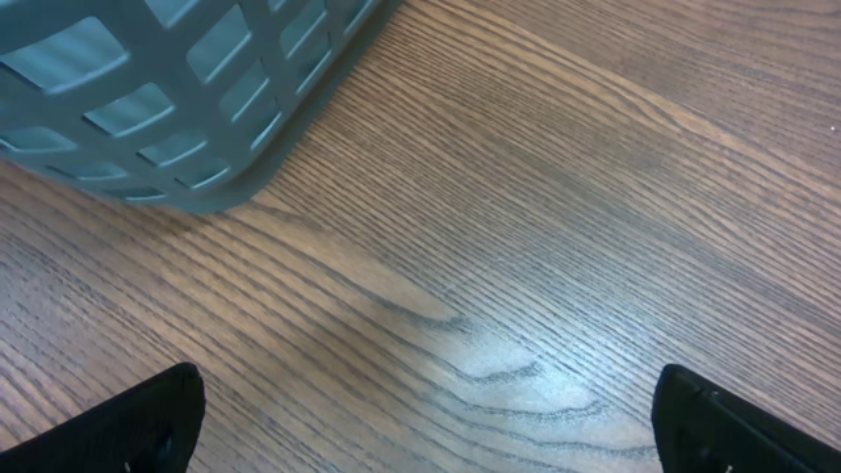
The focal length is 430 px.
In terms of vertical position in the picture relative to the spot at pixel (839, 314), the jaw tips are further down.
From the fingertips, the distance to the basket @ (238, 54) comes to 107 mm.
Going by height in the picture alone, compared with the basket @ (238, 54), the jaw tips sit lower.
